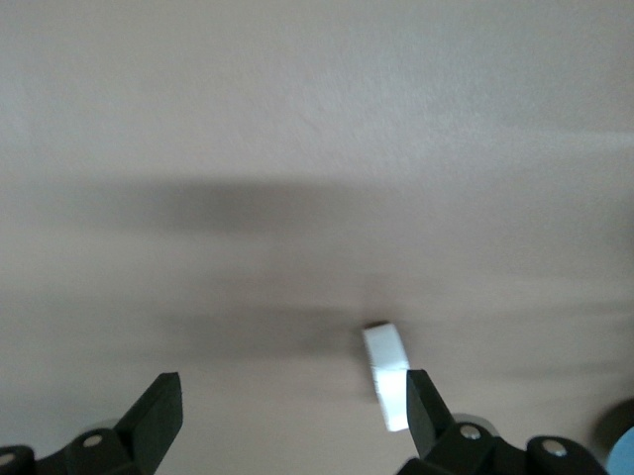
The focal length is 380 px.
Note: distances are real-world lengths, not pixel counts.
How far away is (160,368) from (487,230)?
214 mm

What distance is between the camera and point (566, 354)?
0.749 ft

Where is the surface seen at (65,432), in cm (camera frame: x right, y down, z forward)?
(-16.6, 12.7, 24.9)

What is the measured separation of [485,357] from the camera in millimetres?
230

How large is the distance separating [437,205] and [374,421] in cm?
14.0

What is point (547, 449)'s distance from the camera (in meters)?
0.094

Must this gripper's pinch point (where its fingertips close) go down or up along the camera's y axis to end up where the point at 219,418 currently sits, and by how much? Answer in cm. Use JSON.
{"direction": "down", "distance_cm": 5.5}

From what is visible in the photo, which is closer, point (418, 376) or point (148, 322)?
point (418, 376)

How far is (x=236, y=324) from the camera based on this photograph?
9.13 inches

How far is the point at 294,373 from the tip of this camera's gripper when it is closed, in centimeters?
7.7

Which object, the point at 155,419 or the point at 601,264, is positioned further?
the point at 601,264

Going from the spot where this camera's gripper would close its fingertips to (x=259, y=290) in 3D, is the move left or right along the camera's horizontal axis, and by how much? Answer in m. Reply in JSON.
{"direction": "left", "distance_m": 0.025}

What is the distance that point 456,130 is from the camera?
20.5cm

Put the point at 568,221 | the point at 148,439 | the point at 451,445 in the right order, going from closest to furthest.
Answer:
the point at 451,445
the point at 148,439
the point at 568,221

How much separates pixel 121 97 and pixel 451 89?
17.7 centimetres

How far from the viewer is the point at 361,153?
0.686 feet

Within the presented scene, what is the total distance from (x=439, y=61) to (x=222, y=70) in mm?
114

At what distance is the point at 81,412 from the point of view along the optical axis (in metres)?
0.246

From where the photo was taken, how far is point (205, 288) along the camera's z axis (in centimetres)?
22.8

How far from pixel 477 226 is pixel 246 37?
161 millimetres

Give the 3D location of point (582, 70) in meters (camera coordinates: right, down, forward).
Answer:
(0.136, -0.087, 0.196)

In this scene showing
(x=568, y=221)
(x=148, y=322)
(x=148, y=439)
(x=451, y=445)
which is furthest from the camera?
(x=148, y=322)

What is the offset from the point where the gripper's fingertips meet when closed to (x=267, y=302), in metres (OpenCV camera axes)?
(-0.020, -0.022, 0.065)

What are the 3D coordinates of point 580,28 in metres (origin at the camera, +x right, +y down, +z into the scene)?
(0.131, -0.106, 0.191)

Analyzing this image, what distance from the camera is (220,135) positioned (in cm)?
21.0

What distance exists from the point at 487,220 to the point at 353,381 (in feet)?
0.409
